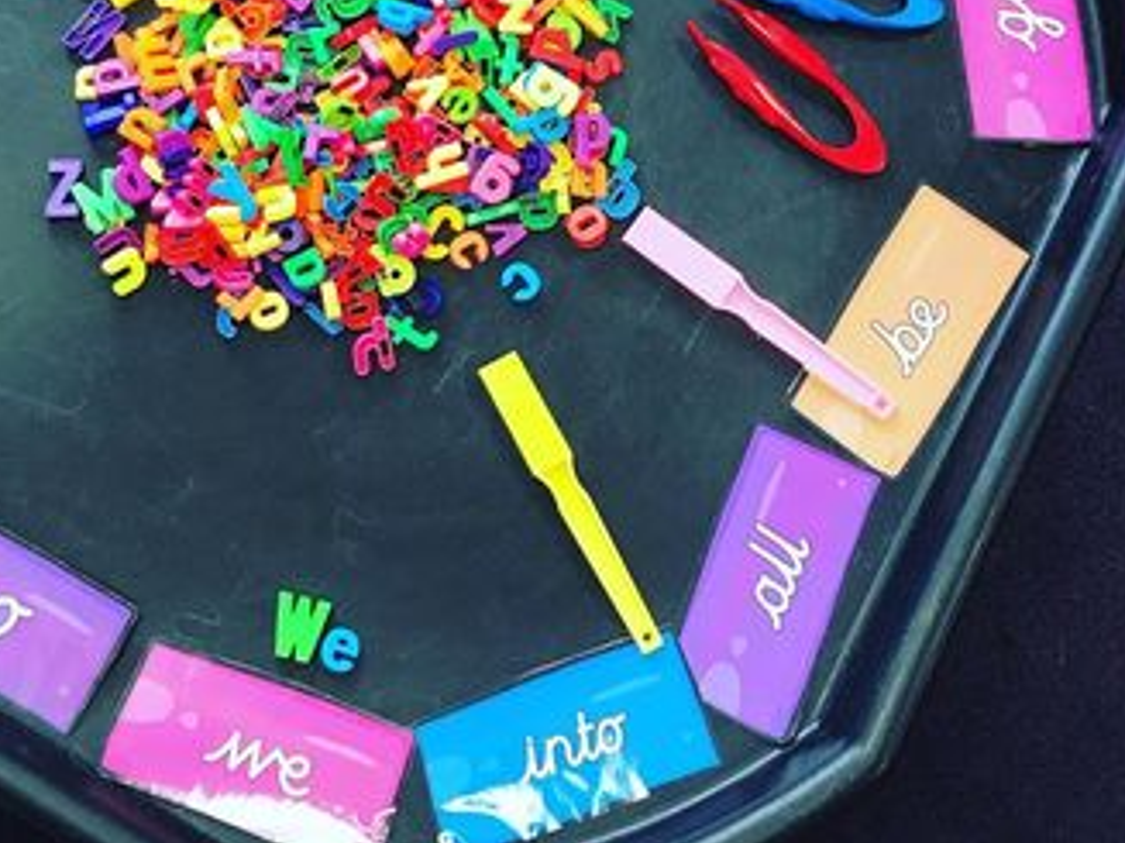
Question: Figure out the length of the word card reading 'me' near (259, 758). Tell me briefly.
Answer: Maybe 0.6 feet.

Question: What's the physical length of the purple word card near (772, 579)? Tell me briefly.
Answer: Around 0.6 feet long.

